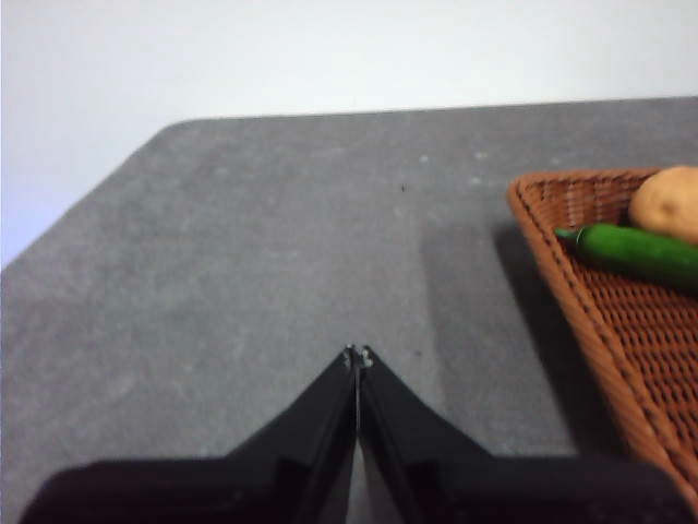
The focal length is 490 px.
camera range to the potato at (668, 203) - 0.325m
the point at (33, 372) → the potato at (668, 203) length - 0.419m
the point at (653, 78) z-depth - 0.730m
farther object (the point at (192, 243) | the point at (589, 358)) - the point at (192, 243)
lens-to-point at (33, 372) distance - 0.310m
